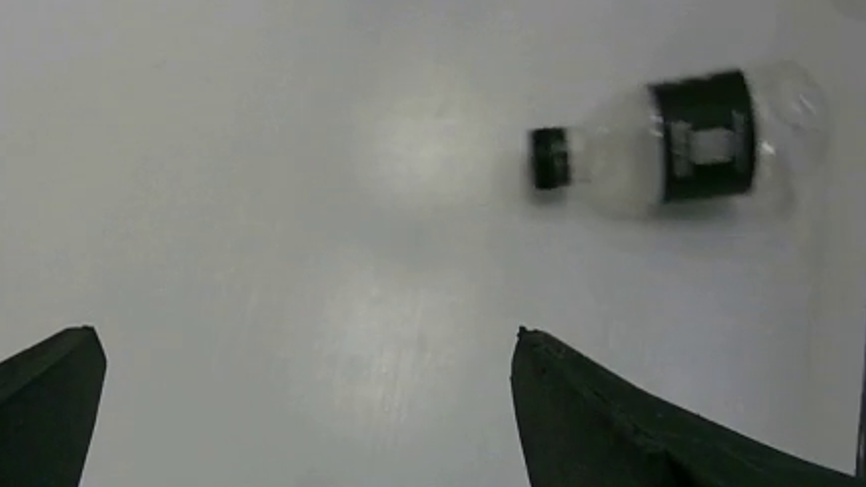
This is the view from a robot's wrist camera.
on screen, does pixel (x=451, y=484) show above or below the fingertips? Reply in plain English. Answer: In the photo, pixel (x=451, y=484) is below the fingertips.
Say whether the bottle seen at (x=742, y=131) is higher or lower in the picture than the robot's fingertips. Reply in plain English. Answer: The bottle seen at (x=742, y=131) is higher in the picture.
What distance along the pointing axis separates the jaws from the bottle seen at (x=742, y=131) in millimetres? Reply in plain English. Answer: 189 mm.
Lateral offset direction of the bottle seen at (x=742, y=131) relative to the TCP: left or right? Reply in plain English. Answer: The bottle seen at (x=742, y=131)? right.
